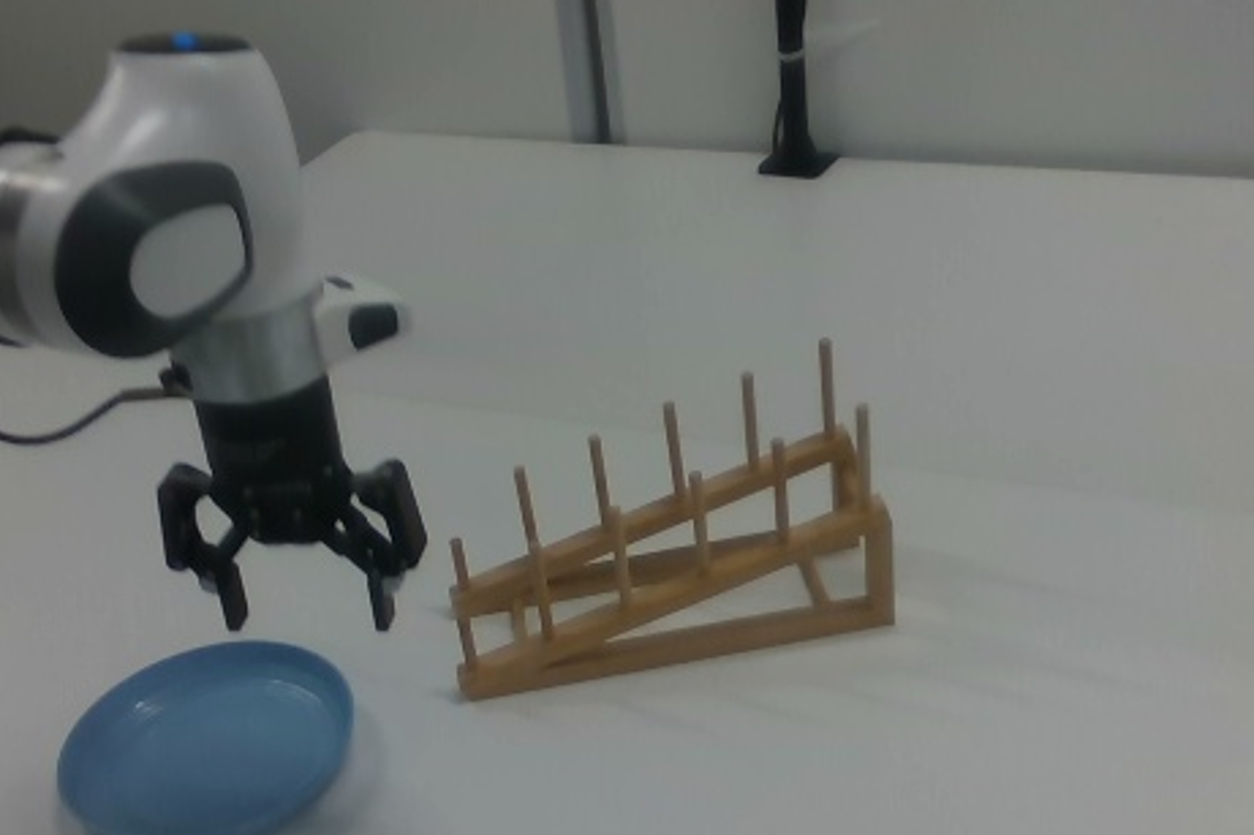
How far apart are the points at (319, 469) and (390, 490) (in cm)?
4.1
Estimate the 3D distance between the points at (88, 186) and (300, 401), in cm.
18.1
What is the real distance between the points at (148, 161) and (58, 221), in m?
0.054
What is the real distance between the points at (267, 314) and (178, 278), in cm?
8.2
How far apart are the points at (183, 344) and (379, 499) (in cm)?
13.9
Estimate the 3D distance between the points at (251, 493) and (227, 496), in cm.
1.5
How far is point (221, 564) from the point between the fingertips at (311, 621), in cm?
6.5
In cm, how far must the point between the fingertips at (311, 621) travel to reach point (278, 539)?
6.6
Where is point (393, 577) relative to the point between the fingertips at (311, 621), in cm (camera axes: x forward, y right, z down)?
-3.0, 5.2, -2.7
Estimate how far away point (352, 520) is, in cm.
95.7
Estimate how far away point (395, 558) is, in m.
0.939
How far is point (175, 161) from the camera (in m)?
0.776
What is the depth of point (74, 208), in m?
0.739
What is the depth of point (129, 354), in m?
0.779
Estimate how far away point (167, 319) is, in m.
0.768
